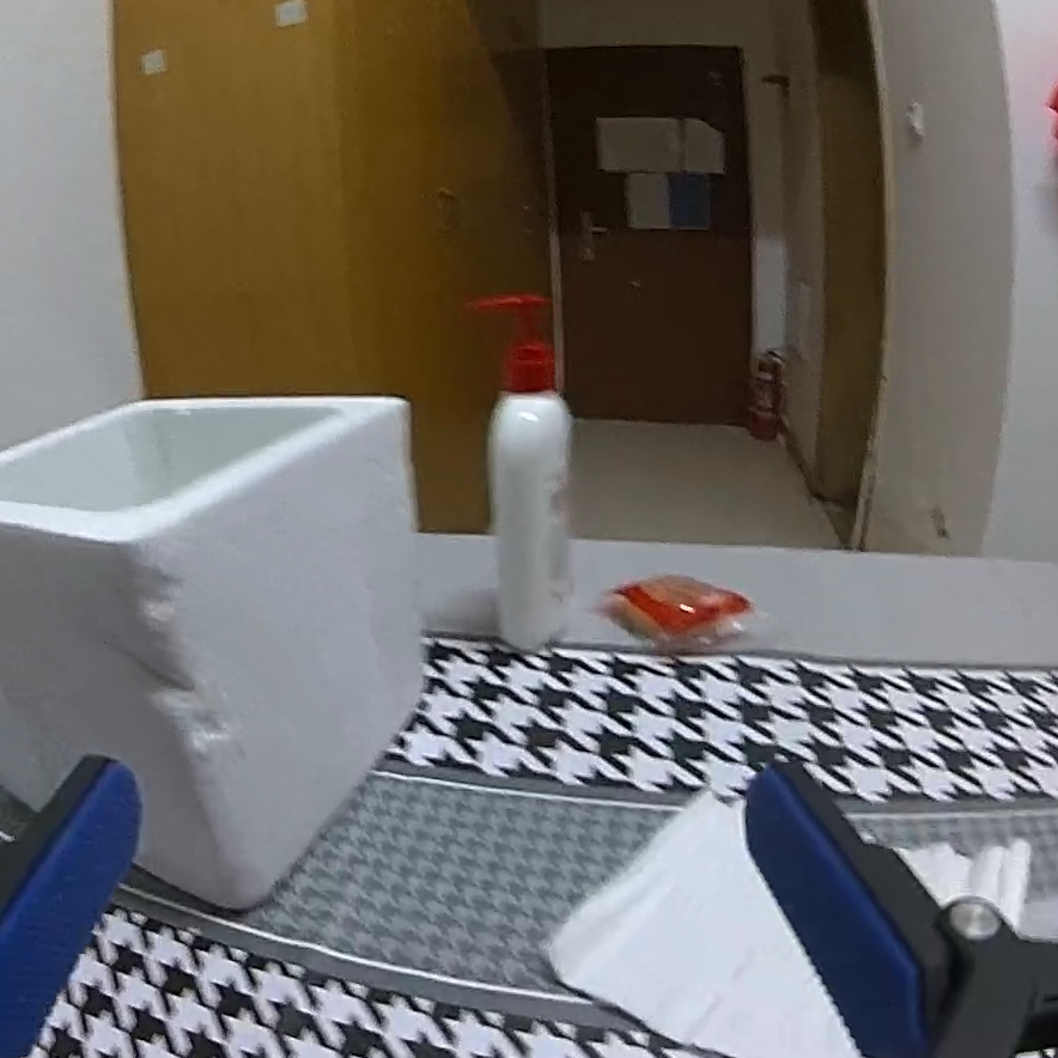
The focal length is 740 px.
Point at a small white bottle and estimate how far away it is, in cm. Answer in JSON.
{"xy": [529, 443], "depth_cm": 38.1}
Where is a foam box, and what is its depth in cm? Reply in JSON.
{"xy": [183, 594], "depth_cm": 20.9}
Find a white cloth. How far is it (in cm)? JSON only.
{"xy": [688, 944], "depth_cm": 22.4}
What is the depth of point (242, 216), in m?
1.414
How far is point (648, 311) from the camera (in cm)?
358.6
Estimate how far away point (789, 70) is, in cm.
250.4
